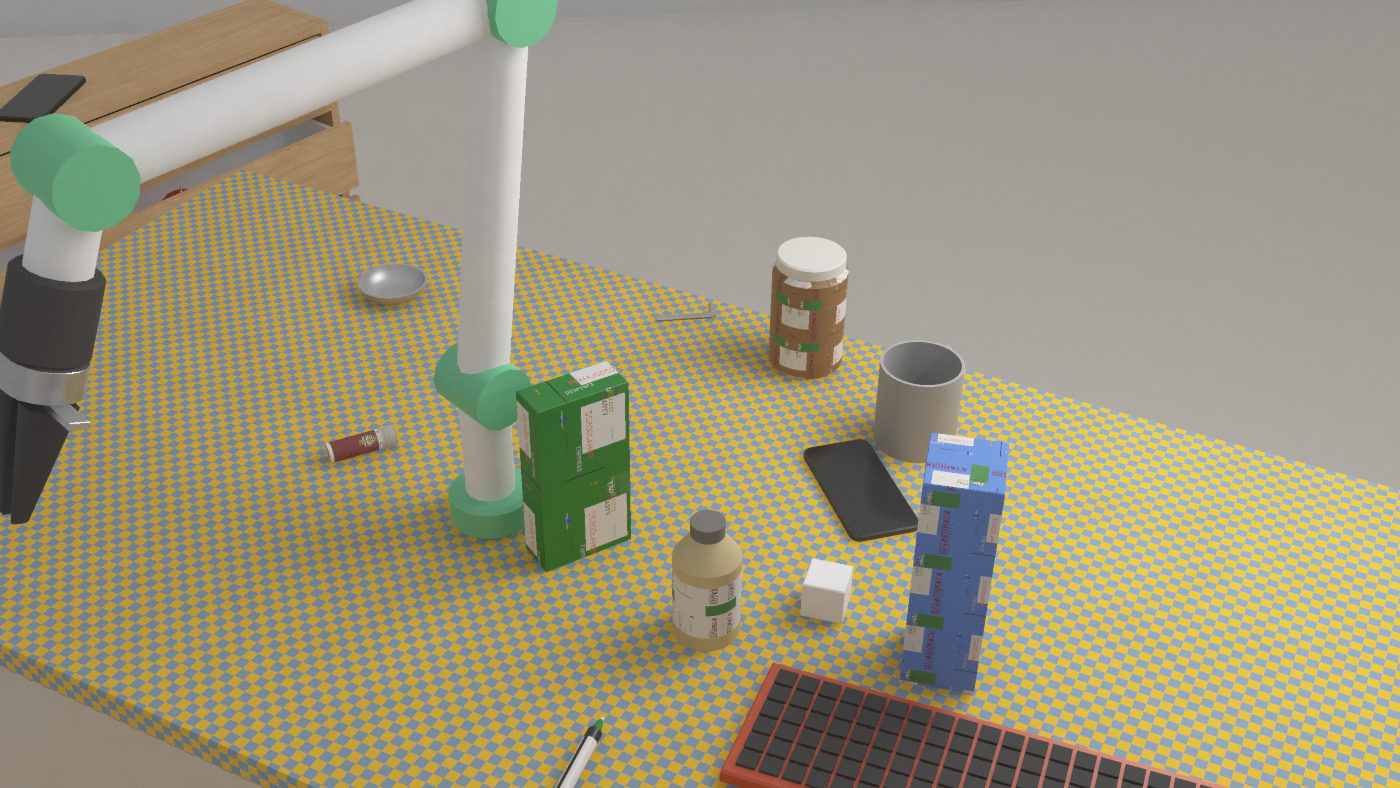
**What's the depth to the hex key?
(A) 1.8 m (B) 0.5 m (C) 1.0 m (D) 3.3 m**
A

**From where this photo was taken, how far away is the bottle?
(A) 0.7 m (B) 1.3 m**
B

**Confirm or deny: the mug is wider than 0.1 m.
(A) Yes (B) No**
B

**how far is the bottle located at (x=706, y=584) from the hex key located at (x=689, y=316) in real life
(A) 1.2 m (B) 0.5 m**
B

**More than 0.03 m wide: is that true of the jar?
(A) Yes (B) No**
A

